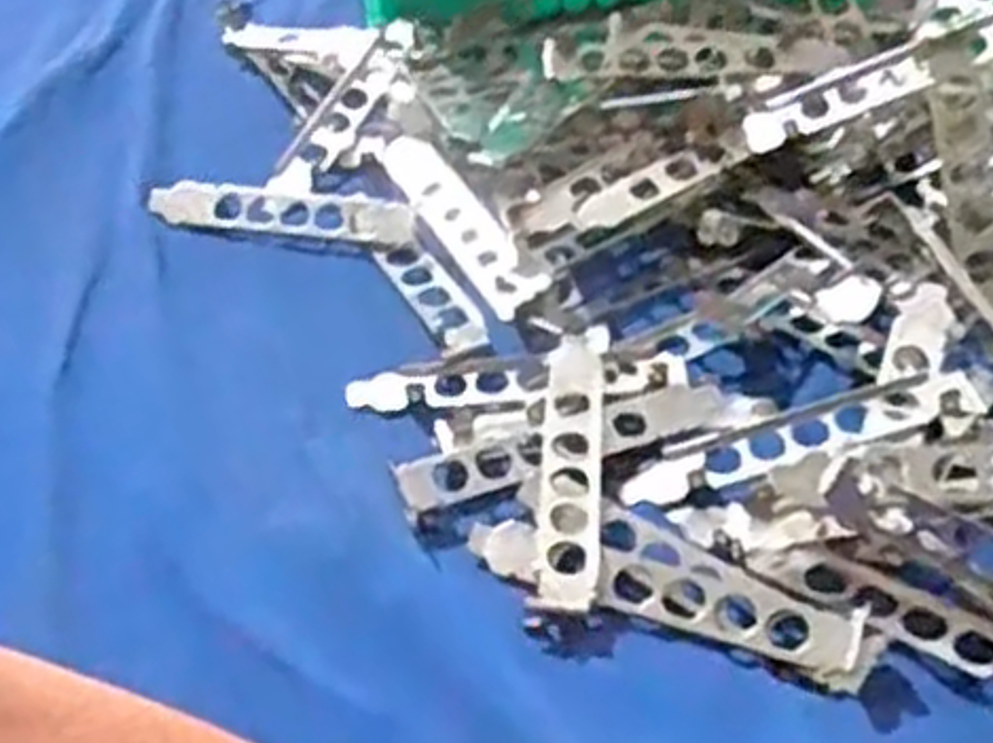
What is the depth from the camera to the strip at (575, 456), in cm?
49.5
